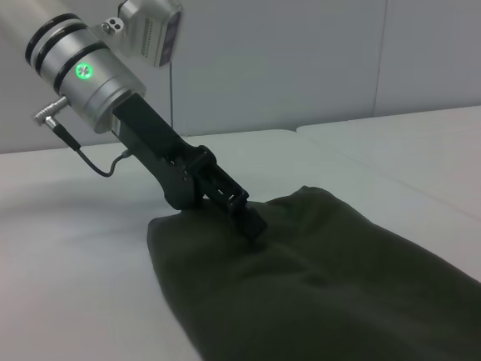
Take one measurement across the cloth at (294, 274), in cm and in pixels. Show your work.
Actual span ≈ 24.5 cm
Edge pixels: (156, 274), (464, 274)
Apparent span = 464 - 156 = 308 px
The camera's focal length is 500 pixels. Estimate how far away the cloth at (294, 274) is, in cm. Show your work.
Depth = focal length × actual span / apparent span = 500 × 24.5 / 308 = 39.8 cm
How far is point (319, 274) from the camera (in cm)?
40.5
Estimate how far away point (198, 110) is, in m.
0.82
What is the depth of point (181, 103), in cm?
80.4
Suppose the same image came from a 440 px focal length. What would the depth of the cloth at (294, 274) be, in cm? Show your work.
Depth = focal length × actual span / apparent span = 440 × 24.5 / 308 = 35.0 cm
